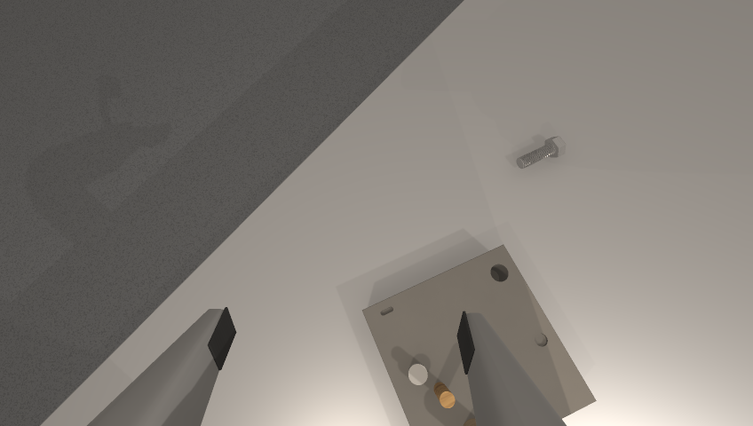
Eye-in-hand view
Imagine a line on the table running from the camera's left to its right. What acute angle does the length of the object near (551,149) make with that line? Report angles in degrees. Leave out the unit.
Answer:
25
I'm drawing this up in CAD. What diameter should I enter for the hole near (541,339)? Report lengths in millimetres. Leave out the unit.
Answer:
13
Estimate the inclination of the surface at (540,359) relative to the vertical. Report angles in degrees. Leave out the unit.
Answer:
90
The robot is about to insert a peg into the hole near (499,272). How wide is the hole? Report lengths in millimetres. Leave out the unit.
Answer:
19
